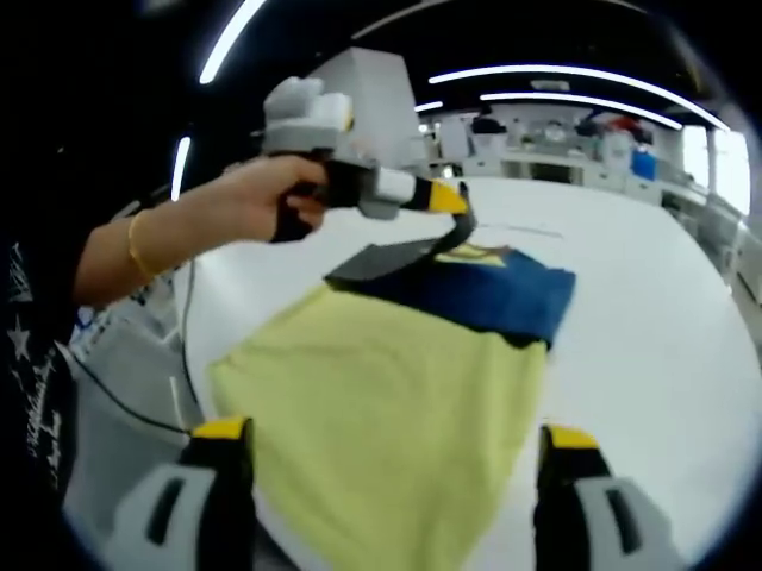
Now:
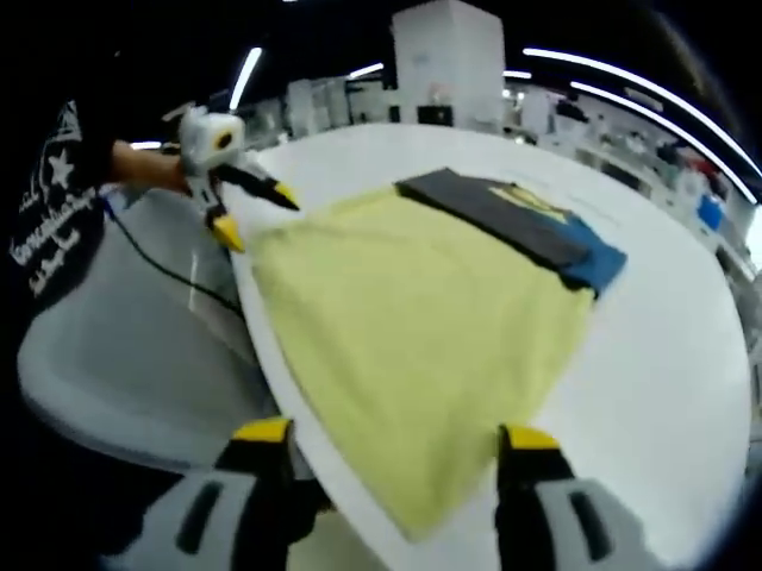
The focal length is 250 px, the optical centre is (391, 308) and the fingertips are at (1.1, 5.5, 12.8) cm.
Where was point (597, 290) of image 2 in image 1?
[548, 340]
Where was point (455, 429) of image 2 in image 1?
[421, 532]
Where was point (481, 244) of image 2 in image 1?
[418, 328]
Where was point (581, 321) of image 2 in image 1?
[536, 382]
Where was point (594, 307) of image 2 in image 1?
[549, 358]
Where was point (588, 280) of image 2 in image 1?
[537, 330]
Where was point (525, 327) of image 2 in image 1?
[474, 414]
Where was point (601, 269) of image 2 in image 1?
[550, 306]
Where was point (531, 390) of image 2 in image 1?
[490, 480]
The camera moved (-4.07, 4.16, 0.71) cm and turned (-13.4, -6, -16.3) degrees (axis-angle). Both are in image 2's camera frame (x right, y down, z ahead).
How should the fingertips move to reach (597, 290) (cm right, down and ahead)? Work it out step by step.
Same point in image 1: (548, 340)
Lens distortion: too large to triangulate
Depth ≈ 17.6 cm
Right of the camera ≈ 19.3 cm
Down from the camera ≈ -1.7 cm
From the fingertips = (right, down, depth) − fingertips = (19.3, -1.7, 17.6) − (1.1, 5.5, 12.8) = (18.2, -7.2, 4.8) cm
Between the fingers? no
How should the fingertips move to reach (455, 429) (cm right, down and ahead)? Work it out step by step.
Same point in image 1: (421, 532)
Lens distortion: too large to triangulate
Depth ≈ 12.8 cm
Right of the camera ≈ 3.7 cm
Down from the camera ≈ 6.9 cm
From the fingertips = (right, down, depth) − fingertips = (3.7, 6.9, 12.8) − (1.1, 5.5, 12.8) = (2.6, 1.4, 0.0) cm
Between the fingers? maybe
